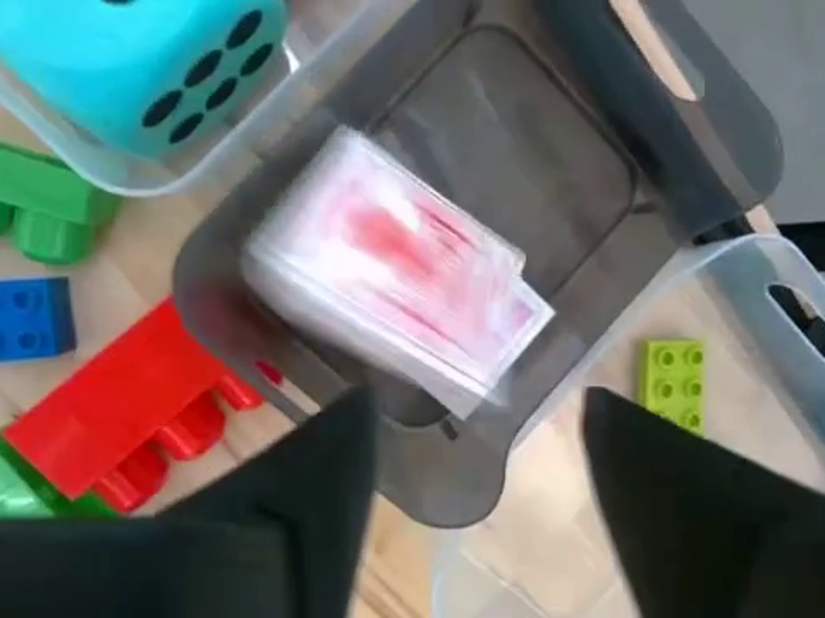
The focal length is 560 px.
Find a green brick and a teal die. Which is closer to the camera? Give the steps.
Green brick: pixel (672, 376), depth ≈ 28.2 cm
Teal die: pixel (145, 67), depth ≈ 16.4 cm
Depths: 16.4 < 28.2
Closer: teal die
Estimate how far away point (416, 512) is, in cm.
19.4
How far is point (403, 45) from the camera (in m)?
0.240
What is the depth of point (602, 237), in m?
0.282
